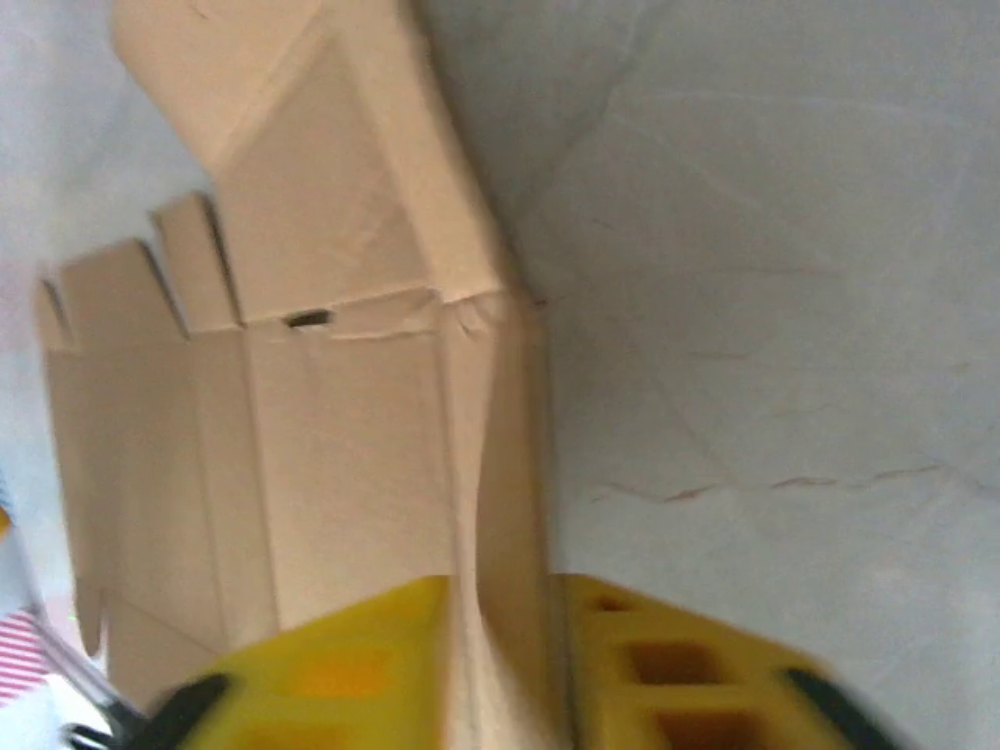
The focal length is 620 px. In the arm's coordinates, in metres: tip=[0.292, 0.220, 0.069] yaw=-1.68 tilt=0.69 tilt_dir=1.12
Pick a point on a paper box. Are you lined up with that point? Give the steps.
Paper box: pixel (344, 438)
Where the gripper would land if lowered vertically: (660, 484)
Gap right in the image: about -0.095 m
Gap up in the image: about -0.005 m, ignoring height (the point only appears above the landing spot because of the viewpoint)
Image right, in the arm's axes = (cos(yaw), sin(yaw)) = (cos(-1.68), sin(-1.68)) = (-0.109, -0.994)
Image up, in the arm's axes = (-sin(yaw), cos(yaw)) = (0.994, -0.109)
Move = gap right * image right + gap up * image up = -0.095 * (-0.109, -0.994) + (-0.005) * (0.994, -0.109) = (0.005, 0.095) m
Target = tip + move = (0.292, 0.220) + (0.005, 0.095) = (0.297, 0.315) m
Length of the move = sqrt(0.005^2 + 0.095^2) = 0.095 m
Lined up (within 0.02 m)? 0.095 >= 0.02, so no
